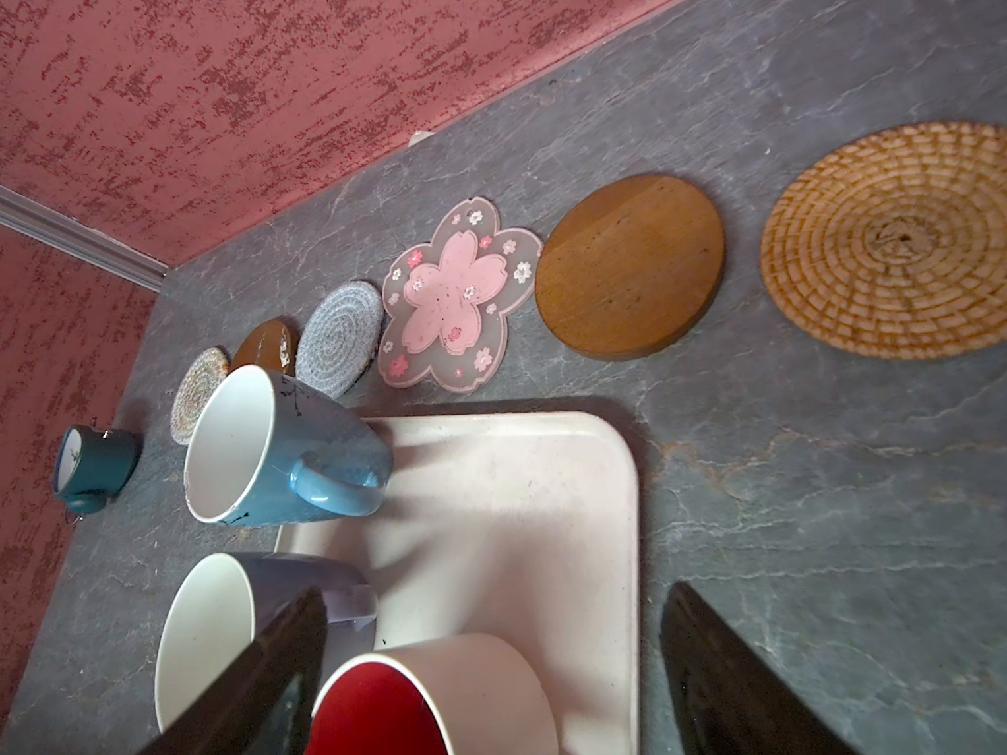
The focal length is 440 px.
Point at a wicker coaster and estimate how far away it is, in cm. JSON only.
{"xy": [207, 372], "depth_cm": 51.5}
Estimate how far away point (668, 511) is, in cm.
21.6
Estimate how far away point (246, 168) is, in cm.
53.3
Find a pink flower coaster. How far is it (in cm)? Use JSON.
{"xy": [457, 281], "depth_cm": 34.1}
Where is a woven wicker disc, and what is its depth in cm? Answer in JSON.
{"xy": [932, 241], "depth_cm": 18.9}
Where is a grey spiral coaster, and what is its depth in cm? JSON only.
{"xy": [343, 328], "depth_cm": 39.4}
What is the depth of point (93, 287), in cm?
68.8
